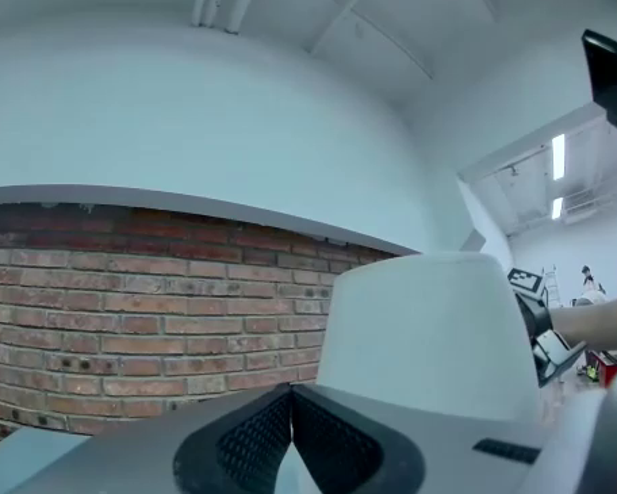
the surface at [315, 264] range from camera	83 cm
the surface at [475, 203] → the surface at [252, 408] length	208 cm
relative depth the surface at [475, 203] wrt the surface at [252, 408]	144 cm
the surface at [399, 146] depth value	149 cm
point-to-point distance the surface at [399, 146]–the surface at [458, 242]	83 cm
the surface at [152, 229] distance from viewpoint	54 cm
